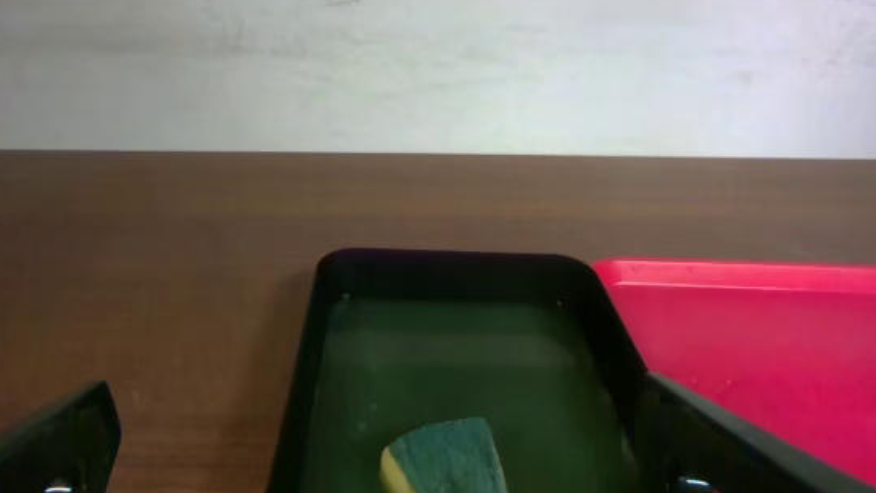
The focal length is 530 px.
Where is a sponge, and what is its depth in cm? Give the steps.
Location: (450, 463)
Endpoints: (382, 463), (499, 463)
Size in the image = 499 - 382 = 117 px
True size ≈ 5.5 cm
Distance = focal length · true size / size in the image = 530 · 5.5 / 117 = 24.9 cm
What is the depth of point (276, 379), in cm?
31.9
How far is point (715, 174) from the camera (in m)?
0.589
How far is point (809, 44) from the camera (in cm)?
55.6
